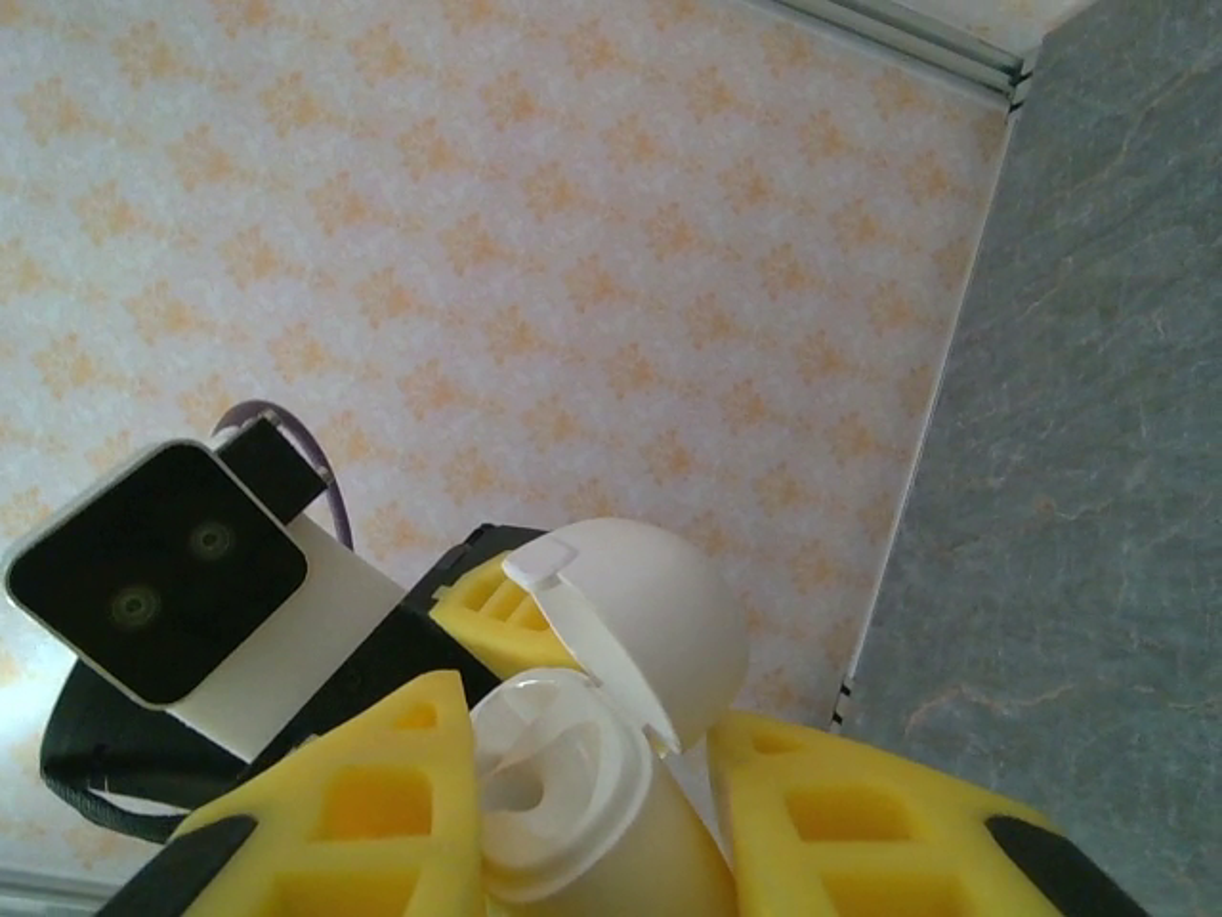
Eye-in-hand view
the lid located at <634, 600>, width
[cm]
1.9 cm

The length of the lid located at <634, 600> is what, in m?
0.027 m

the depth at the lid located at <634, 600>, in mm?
79 mm

